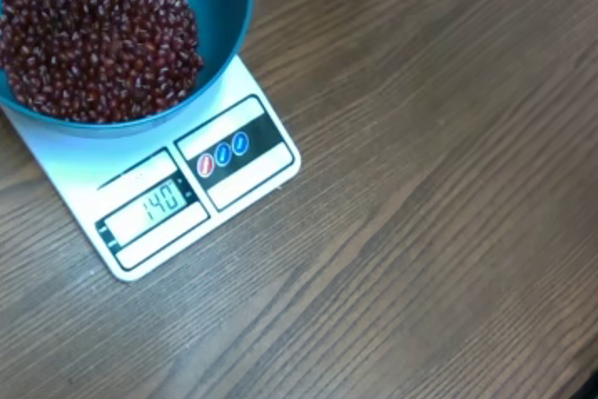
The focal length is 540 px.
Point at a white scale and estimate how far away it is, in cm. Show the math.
Location: (184, 196)
Opposite edges: (63, 200), (252, 76)
Apparent size = √((252 - 63)² + (200 - 76)²) = 226 px
True size ≈ 15.3 cm
Depth = focal length · true size / apparent size = 540 · 15.3 / 226 = 36.6 cm
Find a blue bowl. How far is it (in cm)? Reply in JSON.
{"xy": [86, 44], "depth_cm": 32.3}
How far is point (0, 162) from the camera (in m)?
0.36
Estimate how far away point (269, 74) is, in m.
0.40
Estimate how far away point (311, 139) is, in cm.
39.9
